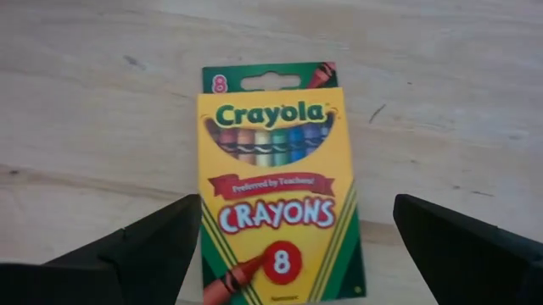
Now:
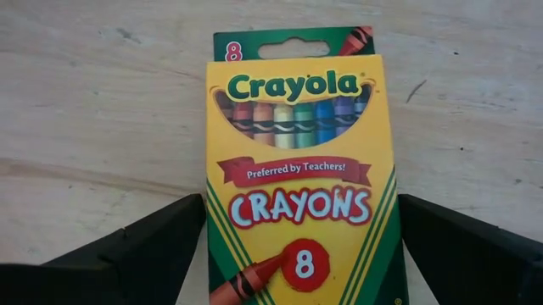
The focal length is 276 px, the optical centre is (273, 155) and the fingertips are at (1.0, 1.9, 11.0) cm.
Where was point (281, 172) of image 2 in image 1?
[261, 186]
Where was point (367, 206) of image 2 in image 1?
[332, 213]
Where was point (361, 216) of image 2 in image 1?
[327, 221]
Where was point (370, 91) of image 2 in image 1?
[333, 118]
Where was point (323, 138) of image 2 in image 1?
[295, 157]
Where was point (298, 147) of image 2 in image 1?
[274, 165]
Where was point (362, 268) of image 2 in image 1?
[329, 263]
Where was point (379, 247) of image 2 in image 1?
[342, 246]
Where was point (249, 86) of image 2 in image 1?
[233, 115]
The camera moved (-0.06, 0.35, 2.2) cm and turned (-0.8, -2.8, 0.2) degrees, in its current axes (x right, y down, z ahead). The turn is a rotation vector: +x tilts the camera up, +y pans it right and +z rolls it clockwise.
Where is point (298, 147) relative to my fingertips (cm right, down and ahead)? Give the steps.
In image 1: (274, 165)
Lens distortion: small, but there's too little parallax to triangulate reliably
Depth ≈ 10.3 cm
Right of the camera = (x - centre x) · depth / focal length = (298 - 273) · 10.3 / 276 = 0.9 cm
Down from the camera = (y - centre y) · depth / focal length = (147 - 155) · 10.3 / 276 = -0.3 cm
From the fingertips = (right, down, depth) - fingertips = (0.9, -0.3, 10.3) - (1.0, 1.9, 11.0) = (-0.1, -2.2, -0.7) cm
If I closed now, would that point be between the fingertips? no
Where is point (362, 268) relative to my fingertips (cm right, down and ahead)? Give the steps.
In image 1: (329, 263)
Lens distortion: small
Corrected for the turn = (329, 263) rotated by (0.8, 2.8, -0.2) degrees = (343, 260)
Shift in x = 343 - 362 = -19 px
Pixels from centre = 343 - 273 = 70 px
Depth = (focal length · move right - pixels from centre · move ahead) / shift = (276 · (-0.06) - 70 · 2.2) / (-19) = (-16.56 - 154) / (-19) = -170.56 / (-19) = 9.0 cm
Right of the camera = (x - centre x) · depth / focal length = (362 - 273) · 9.0 / 276 = 2.9 cm
Down from the camera = (y - centre y) · depth / focal length = (268 - 155) · 9.0 / 276 = 3.7 cm
From the fingertips = (right, down, depth) - fingertips = (2.9, 3.7, 9.0) - (1.0, 1.9, 11.0) = (1.9, 1.8, -2.0) cm
If I closed now, would that point be between the fingertips? maybe
